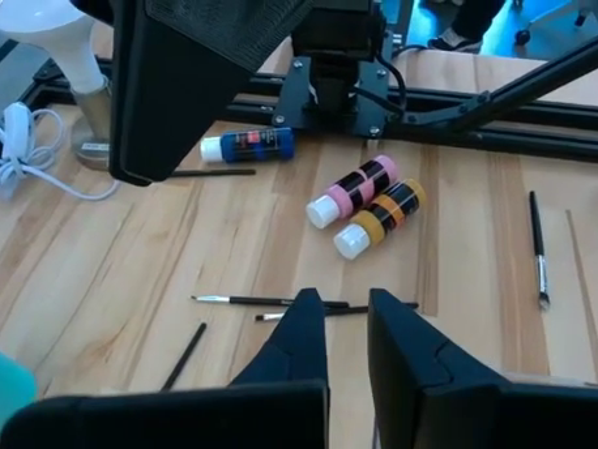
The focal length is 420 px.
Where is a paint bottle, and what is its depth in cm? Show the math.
Pixel: (379, 219)
Opposite edges: (339, 251), (420, 185)
Size in the image = √((420 - 339)² + (251 - 185)²) = 104 px
Real size ≈ 10.4 cm
Distance = focal length · real size / size in the image = 420 · 10.4 / 104 = 42.0 cm
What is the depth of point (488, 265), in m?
0.395
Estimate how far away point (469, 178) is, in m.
0.457
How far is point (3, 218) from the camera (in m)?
0.434
